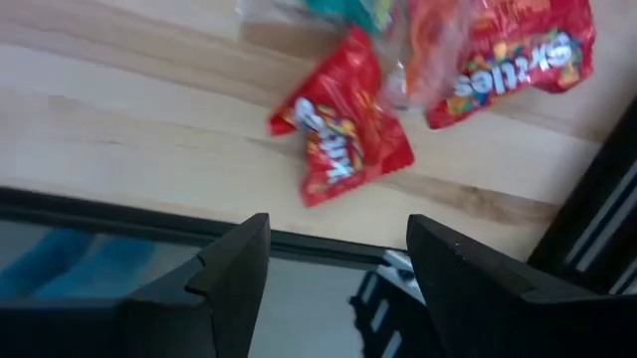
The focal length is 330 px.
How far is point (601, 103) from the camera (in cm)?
18.1
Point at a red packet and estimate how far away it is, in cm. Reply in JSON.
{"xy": [343, 118], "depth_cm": 15.0}
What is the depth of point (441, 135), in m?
0.178
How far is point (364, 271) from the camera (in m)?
0.214
